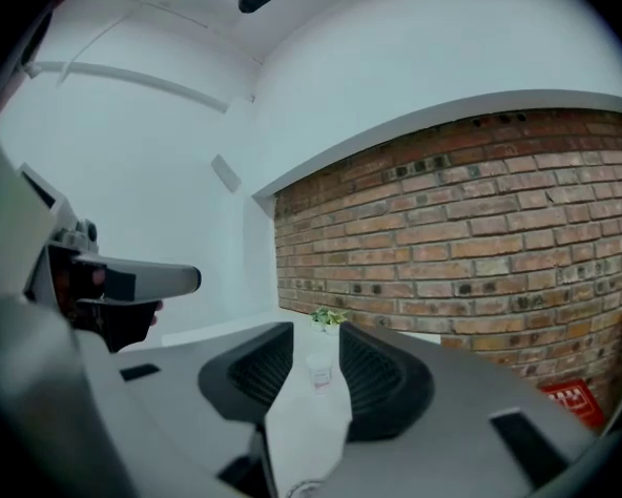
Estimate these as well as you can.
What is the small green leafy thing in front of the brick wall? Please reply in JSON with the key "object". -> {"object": "plant"}
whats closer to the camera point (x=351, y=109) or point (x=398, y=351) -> The nearer one is point (x=398, y=351).
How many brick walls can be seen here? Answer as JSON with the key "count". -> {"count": 1}
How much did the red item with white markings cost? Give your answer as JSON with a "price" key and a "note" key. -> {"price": null, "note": "The price can't be told from the photo."}
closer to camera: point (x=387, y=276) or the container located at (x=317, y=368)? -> The container located at (x=317, y=368) is nearer.
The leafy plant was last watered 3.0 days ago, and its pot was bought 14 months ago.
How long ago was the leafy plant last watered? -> 3.0 days ago
